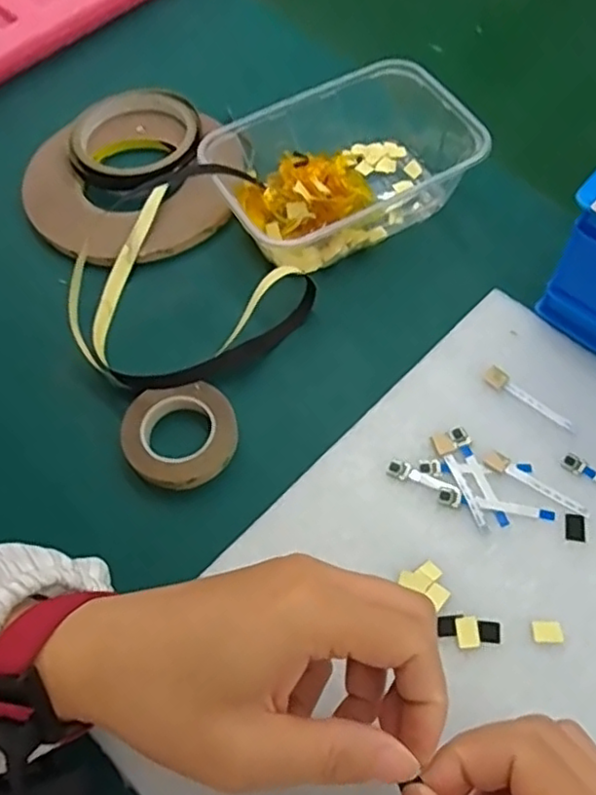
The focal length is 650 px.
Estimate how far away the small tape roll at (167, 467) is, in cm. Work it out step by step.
Endpoints: (120, 436), (238, 436)
Real size ≈ 6.7 cm
Size in pixels = 238 - 120 = 118 px
Distance = focal length * real size / size in pixels = 650 * 6.7 / 118 = 36.9 cm
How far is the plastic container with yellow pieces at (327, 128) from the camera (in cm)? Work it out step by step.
Endpoints: (233, 216), (467, 108)
Real size ≈ 17.2 cm
Size in pixels = sqrt((467 - 233)^2 + (216 - 108)^2) = 258 px
Distance = focal length * real size / size in pixels = 650 * 17.2 / 258 = 43.3 cm
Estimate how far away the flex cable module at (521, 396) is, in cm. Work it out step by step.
Endpoints: (486, 369), (570, 432)
Real size ≈ 5.9 cm
Size in pixels = sqrt((570 - 486)^2 + (432 - 369)^2) = 105 px
Distance = focal length * real size / size in pixels = 650 * 5.9 / 105 = 36.5 cm
